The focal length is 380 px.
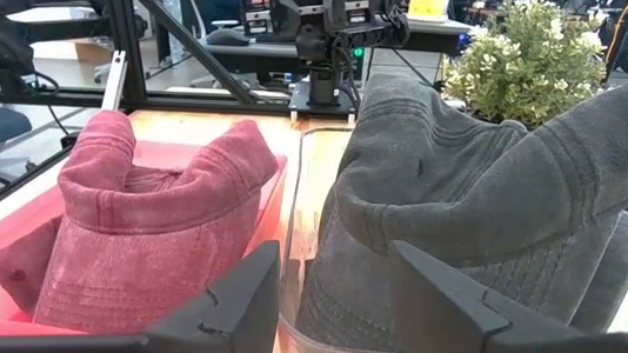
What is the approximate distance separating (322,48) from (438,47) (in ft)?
1.696

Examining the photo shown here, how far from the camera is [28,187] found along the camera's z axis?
446 mm

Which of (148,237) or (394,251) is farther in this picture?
(148,237)

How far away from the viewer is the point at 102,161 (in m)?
0.250

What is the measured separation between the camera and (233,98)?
76.9 cm

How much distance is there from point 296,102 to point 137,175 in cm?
50.6

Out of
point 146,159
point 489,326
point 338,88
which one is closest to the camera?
point 489,326

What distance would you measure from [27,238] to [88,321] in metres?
0.099

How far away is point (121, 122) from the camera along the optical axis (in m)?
0.283

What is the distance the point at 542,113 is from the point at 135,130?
1.967 ft

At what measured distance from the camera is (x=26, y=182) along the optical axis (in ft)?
1.509

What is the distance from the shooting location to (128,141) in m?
0.275

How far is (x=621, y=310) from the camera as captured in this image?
12.67 inches

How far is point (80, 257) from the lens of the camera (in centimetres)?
22.0

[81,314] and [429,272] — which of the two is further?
[81,314]

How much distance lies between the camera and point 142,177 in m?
0.265

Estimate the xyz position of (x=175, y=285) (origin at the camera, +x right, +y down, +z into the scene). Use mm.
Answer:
(-85, 67, 229)

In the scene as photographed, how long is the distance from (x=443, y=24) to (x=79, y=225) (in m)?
1.059

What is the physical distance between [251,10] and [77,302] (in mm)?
452

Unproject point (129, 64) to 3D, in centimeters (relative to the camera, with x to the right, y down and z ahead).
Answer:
(-34.8, -21.2, 71.5)

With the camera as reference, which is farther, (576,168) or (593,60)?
(593,60)

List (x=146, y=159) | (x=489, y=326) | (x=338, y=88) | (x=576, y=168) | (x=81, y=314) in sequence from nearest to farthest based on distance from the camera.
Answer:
(x=489, y=326) → (x=576, y=168) → (x=81, y=314) → (x=146, y=159) → (x=338, y=88)

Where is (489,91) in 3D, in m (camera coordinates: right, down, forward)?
(0.208, -0.101, 0.461)
